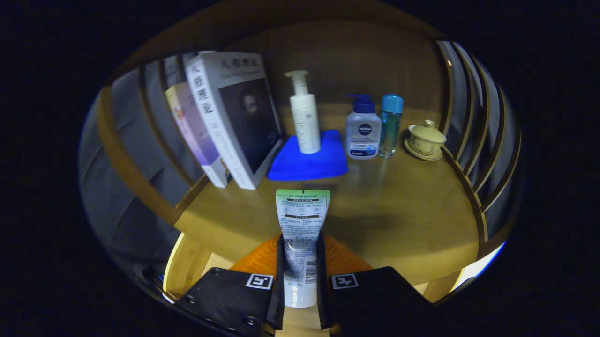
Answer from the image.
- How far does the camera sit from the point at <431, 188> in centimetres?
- 18.7 centimeters
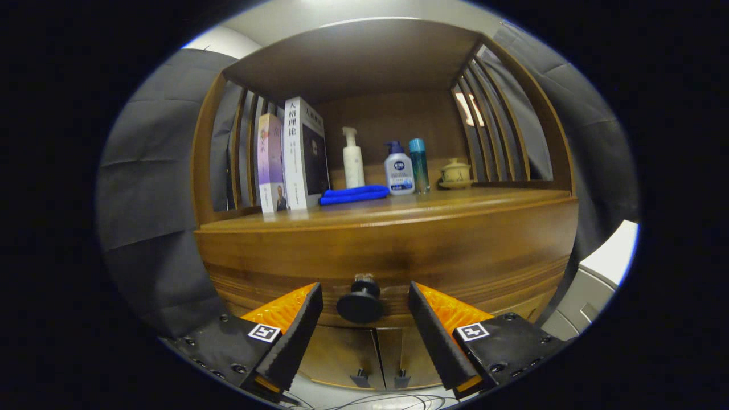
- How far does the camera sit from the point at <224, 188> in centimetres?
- 64.8 centimeters
